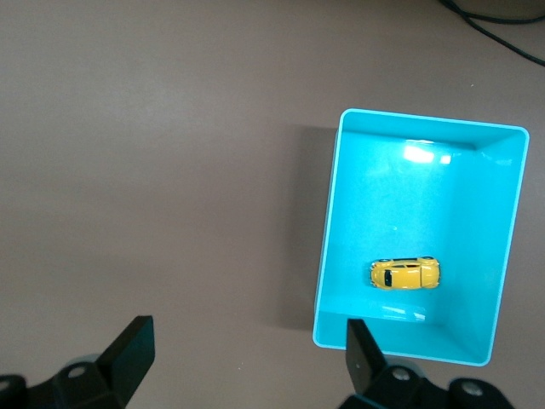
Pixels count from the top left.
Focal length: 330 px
the spot at [383, 262] z distance from camera - 51 cm
the spot at [94, 350] z distance from camera - 56 cm
the spot at [484, 28] z distance from camera - 48 cm
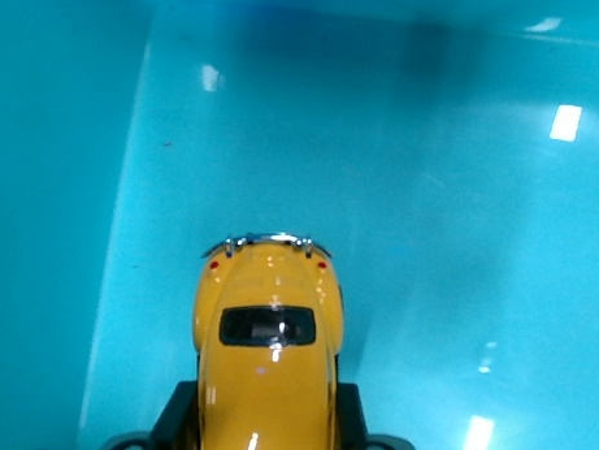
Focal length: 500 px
the spot at [552, 393] z distance from camera - 16 cm
the spot at [322, 332] z distance from camera - 14 cm
the spot at [356, 124] z distance from camera - 17 cm
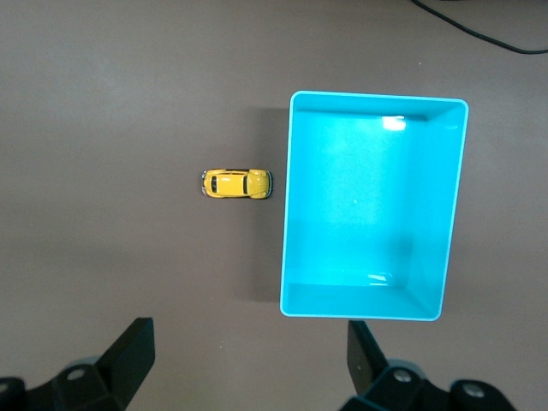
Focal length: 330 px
the spot at [211, 265] z distance from camera - 57 cm
the spot at [213, 235] z distance from camera - 56 cm
the spot at [515, 34] z distance from camera - 50 cm
